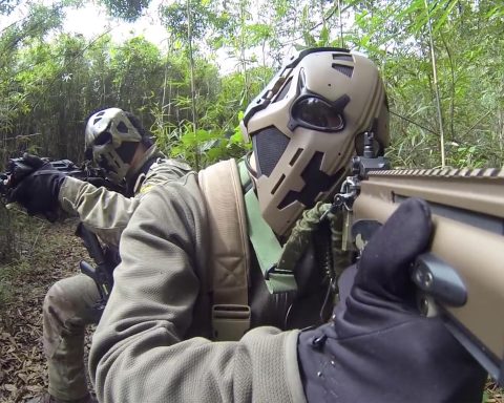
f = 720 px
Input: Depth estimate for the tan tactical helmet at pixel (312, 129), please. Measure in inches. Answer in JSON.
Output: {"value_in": 46.8}
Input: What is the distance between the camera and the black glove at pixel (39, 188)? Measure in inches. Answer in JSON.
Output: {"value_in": 86.6}
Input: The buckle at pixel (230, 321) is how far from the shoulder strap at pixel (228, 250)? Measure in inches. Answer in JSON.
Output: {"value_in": 4.6}
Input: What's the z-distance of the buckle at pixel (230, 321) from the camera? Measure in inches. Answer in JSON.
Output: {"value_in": 46.1}
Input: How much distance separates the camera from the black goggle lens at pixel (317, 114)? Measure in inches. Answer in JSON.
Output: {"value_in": 47.2}
